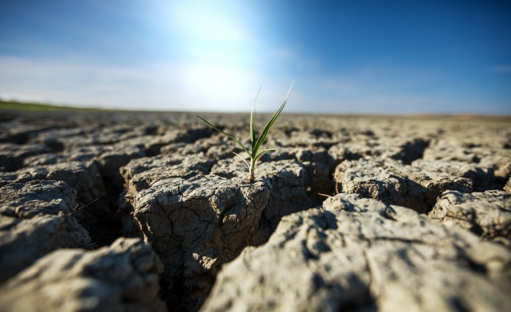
**Question:** Work out how far the young plant is from the camera's viewpoint. In centimeters, please.
**Answer:** Roughly 24.4 centimetres.

**Question:** Width across the dry soil chunk at (208, 214), please. In centimeters, please.
**Answer:** Roughly 15.7 centimetres.

**Question:** For a 5 centimetres opening, is the young plant narrow enough?
**Answer:** No.

**Question:** length the narrow green leaf at (270, 123) please
In centimeters, please.
**Answer:** Roughly 7.7 centimetres.

